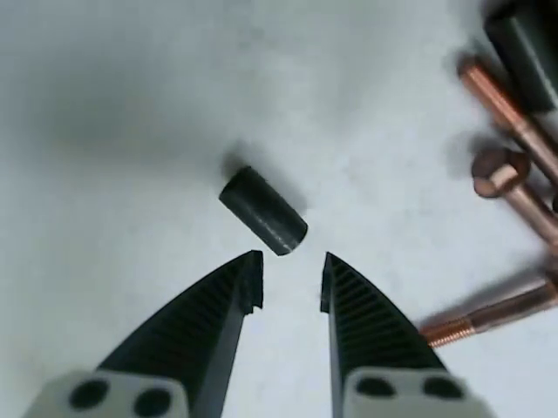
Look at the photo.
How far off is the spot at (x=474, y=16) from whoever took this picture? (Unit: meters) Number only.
0.136
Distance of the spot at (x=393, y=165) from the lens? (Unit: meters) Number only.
0.158
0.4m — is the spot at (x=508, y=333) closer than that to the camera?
yes
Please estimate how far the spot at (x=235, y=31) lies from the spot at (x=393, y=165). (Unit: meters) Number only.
0.078
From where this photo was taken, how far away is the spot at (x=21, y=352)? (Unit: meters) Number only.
0.203
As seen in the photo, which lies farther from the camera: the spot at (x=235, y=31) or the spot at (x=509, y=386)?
spot at (x=509, y=386)
